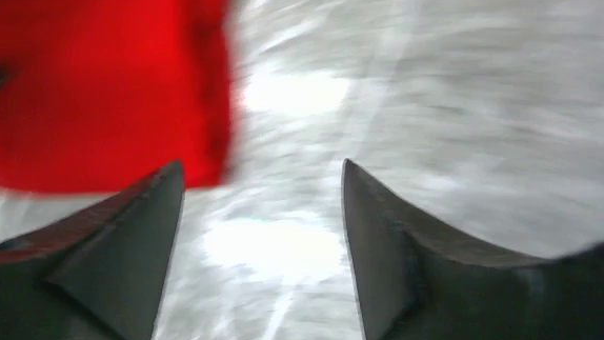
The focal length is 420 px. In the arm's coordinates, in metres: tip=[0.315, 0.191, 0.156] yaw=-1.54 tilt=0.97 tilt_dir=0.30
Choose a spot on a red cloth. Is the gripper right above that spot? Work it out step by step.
Red cloth: pixel (102, 24)
Going straight down, the gripper lands at: (345, 157)
Error right in the picture ≈ -0.194 m
Error up in the picture ≈ 0.106 m
Picture right, in the arm's axes = (cos(yaw), sin(yaw)) = (cos(-1.54), sin(-1.54)) = (0.031, -1.000)
Picture up, in the arm's axes = (-sin(yaw), cos(yaw)) = (1.000, 0.031)
Move = error right × picture right + error up × picture up = -0.194 × (0.031, -1.000) + 0.106 × (1.000, 0.031) = (0.100, 0.197) m
Goal = tip + move = (0.315, 0.191) + (0.100, 0.197) = (0.415, 0.388) m
Distance to move = √(0.100² + 0.197²) = 0.221 m
Lined up (within 0.02 m)? 0.221 ≥ 0.02, so no
